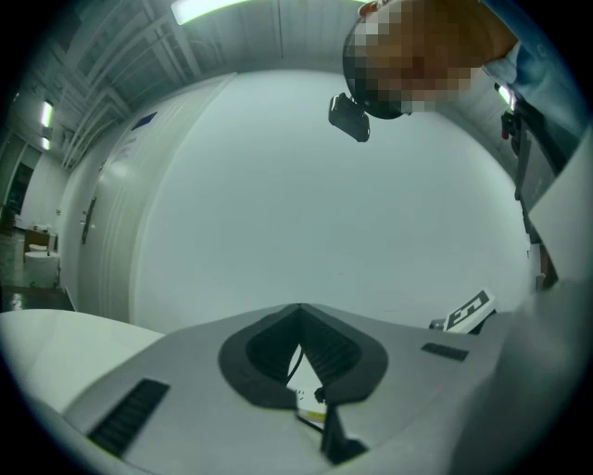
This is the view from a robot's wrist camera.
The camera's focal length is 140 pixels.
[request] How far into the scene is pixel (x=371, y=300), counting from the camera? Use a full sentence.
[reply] The depth of pixel (x=371, y=300) is 318 millimetres.
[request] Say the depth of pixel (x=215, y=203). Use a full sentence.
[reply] Along the camera's viewing axis, pixel (x=215, y=203) is 359 millimetres out.
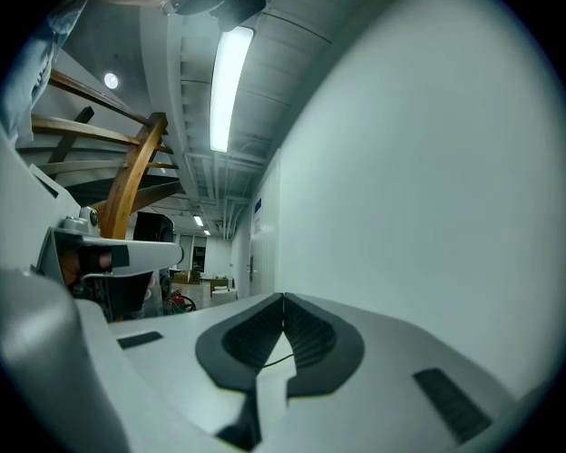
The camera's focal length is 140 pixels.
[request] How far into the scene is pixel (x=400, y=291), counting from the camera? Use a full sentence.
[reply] The depth of pixel (x=400, y=291) is 251 millimetres.
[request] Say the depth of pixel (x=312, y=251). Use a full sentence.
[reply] Along the camera's viewing axis, pixel (x=312, y=251) is 588 millimetres out.
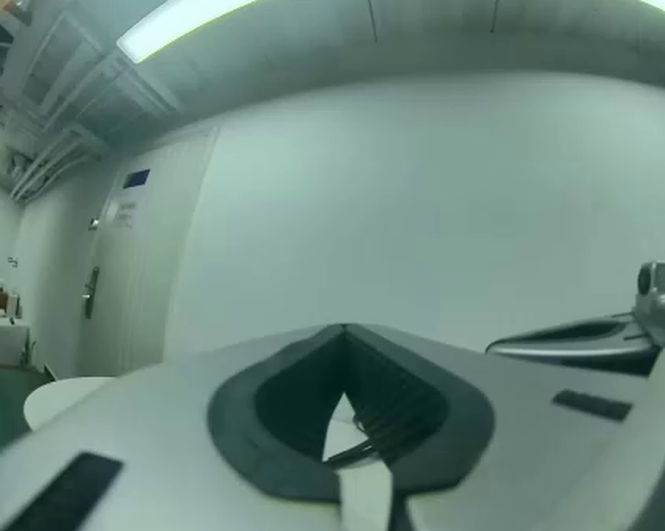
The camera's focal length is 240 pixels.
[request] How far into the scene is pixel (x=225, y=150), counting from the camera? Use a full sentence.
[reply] The depth of pixel (x=225, y=150) is 962 millimetres.
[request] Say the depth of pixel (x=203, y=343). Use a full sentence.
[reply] Along the camera's viewing axis, pixel (x=203, y=343) is 802 millimetres out.
